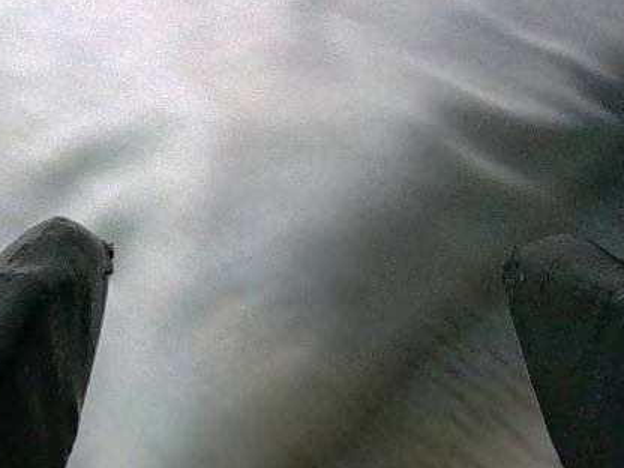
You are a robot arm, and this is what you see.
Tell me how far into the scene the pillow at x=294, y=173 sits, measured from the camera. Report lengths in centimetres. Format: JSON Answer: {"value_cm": 17.6}
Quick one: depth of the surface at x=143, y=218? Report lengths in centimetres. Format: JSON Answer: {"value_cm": 17.0}
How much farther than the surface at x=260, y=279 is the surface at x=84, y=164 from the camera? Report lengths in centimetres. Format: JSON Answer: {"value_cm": 3.1}
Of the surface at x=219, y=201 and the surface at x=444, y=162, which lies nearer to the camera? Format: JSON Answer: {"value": "surface at x=219, y=201"}
